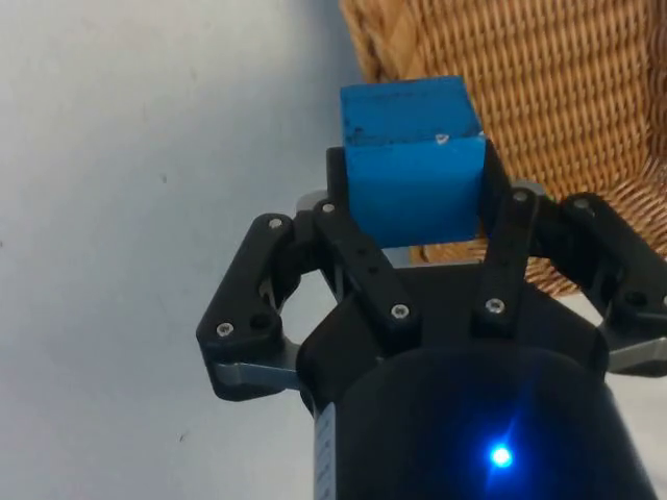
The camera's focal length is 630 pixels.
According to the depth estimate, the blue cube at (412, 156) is 191 mm from the camera.
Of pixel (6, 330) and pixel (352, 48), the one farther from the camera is pixel (6, 330).
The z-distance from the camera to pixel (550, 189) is 408 mm.
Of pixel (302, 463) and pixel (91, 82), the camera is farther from pixel (302, 463).
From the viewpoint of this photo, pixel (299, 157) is 389 mm away.
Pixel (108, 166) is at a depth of 378 mm.
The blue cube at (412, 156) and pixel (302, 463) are 448 mm apart.
